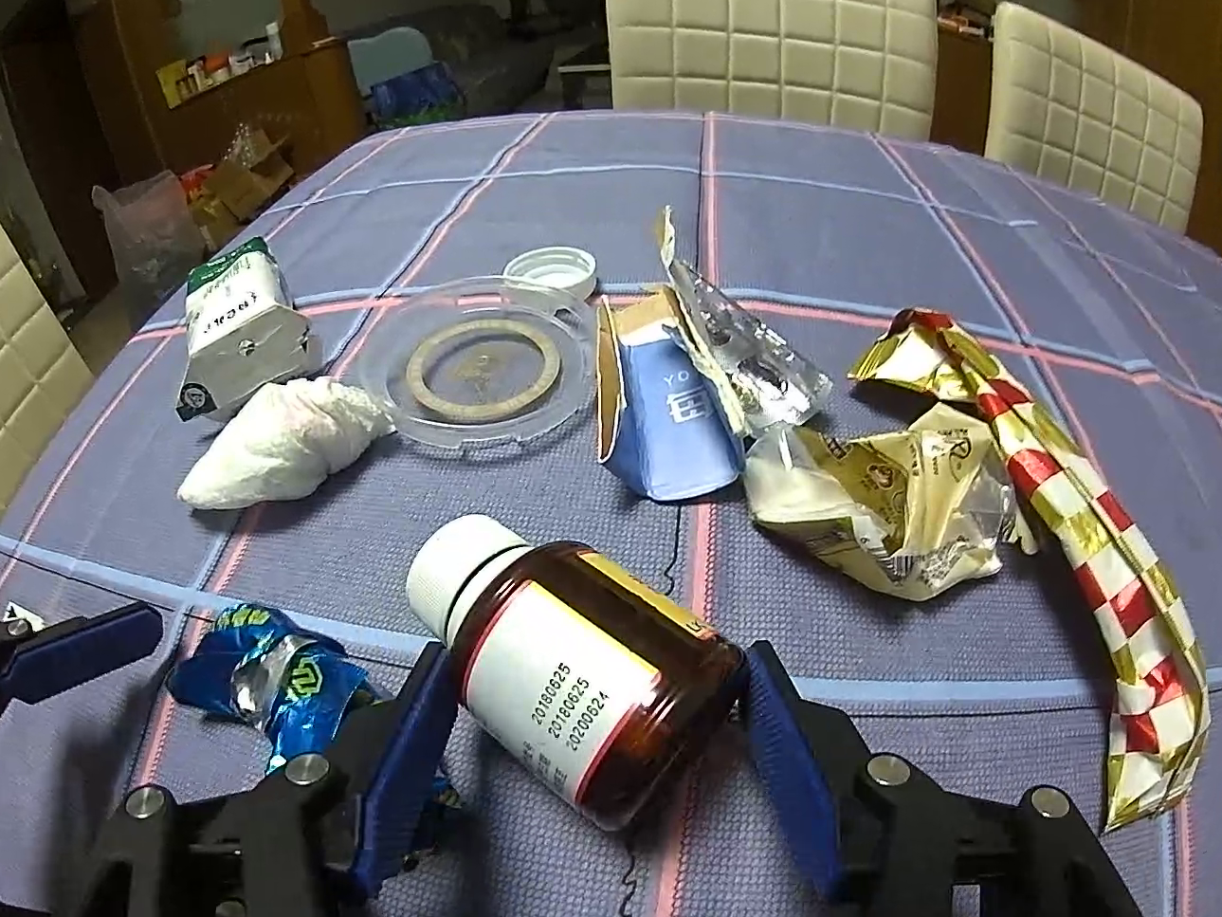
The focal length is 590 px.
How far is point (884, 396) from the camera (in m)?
0.19
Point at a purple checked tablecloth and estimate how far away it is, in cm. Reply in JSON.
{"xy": [837, 223], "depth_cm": 28.4}
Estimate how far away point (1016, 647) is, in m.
0.13
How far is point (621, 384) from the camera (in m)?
0.16
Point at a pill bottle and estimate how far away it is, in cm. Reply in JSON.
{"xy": [572, 659], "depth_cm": 9.7}
